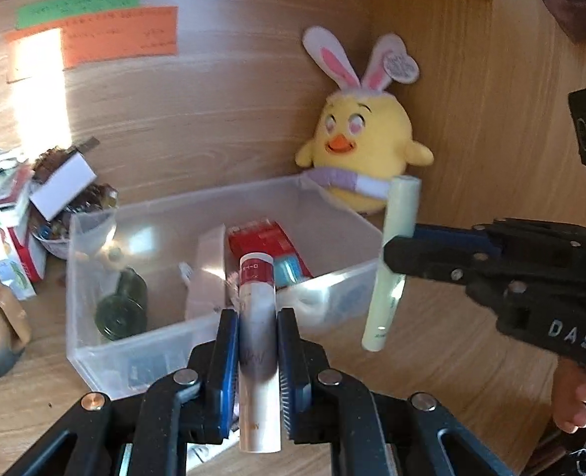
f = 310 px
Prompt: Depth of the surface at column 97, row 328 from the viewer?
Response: 7.5 in

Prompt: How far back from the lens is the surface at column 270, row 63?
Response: 14.7 in

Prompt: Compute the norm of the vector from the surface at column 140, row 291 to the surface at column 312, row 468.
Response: 7.2 in

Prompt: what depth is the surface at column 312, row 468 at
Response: 6.3 in

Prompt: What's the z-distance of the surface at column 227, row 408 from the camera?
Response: 2.8 in

